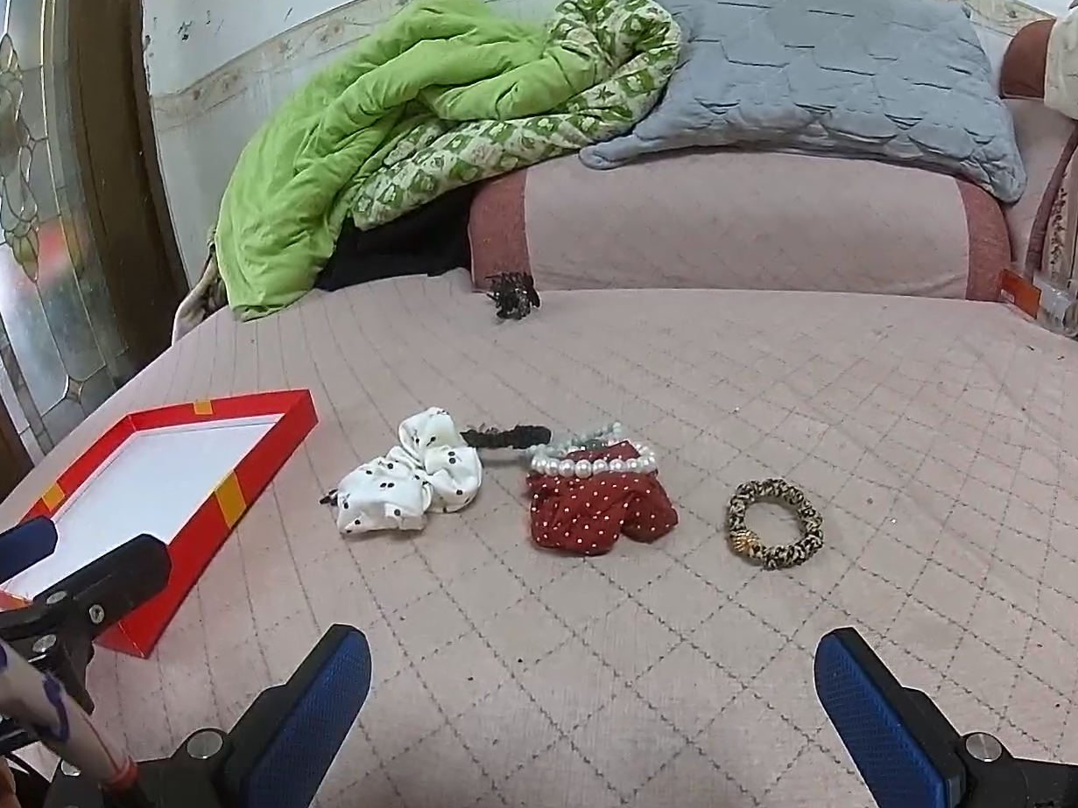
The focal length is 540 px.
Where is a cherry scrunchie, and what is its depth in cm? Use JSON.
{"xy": [581, 516], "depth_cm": 26.6}
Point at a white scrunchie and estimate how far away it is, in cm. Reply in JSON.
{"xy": [429, 473], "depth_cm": 30.2}
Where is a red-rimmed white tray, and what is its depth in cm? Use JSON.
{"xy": [176, 473], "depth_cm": 35.1}
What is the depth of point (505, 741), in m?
0.187
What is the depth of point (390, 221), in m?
0.711
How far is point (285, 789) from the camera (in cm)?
6.5
